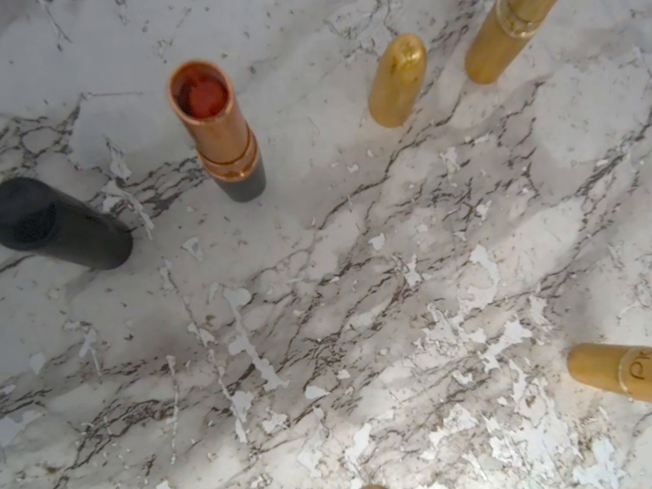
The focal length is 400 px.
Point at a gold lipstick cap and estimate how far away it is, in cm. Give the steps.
Pixel: (402, 68)
Edges: (385, 126), (412, 34)
Span in pixels = √((412 − 385)² + (126 − 34)²) = 96 px
Physical span ≈ 3.6 cm
Distance = focal length × physical span / span in pixels = 400 × 3.6 / 96 = 15.0 cm
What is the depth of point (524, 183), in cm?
18.3
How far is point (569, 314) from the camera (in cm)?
18.4
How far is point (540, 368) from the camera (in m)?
0.18
